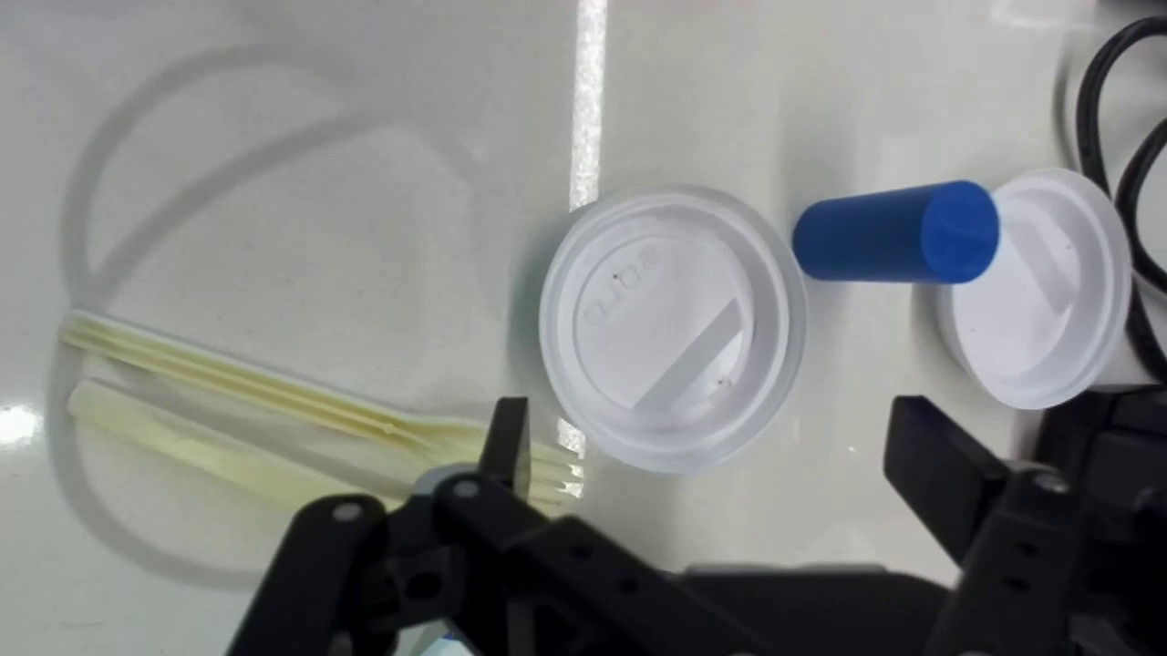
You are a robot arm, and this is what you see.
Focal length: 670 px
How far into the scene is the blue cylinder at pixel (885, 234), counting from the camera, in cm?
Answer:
19.9 centimeters
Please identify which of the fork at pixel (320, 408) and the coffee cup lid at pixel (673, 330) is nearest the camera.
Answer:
The fork
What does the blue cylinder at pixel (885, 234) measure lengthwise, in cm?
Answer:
6.5 centimeters
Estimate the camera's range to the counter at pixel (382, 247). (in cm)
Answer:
20.1 centimeters
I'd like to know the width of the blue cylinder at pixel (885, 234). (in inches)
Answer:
1.1 inches
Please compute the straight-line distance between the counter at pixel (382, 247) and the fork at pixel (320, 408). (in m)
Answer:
0.052 meters
